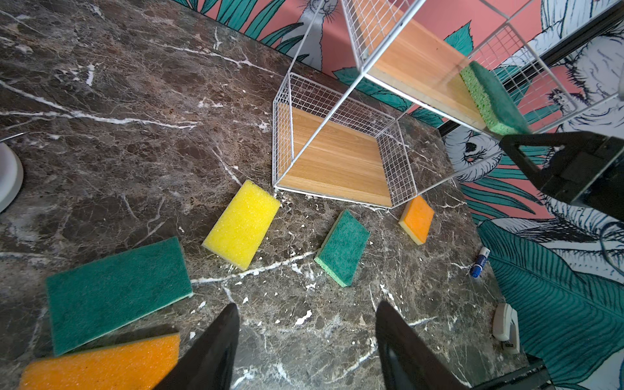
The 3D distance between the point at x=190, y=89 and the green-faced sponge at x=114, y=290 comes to 0.317 metres.
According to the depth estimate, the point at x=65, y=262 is 0.238 metres from the camera.
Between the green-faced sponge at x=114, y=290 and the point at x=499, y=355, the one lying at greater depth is the point at x=499, y=355.
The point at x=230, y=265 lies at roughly 0.314 metres from the camera.
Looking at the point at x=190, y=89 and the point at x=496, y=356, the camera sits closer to the point at x=190, y=89.
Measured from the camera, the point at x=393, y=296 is 0.431 metres away.
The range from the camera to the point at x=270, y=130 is 0.452 metres.
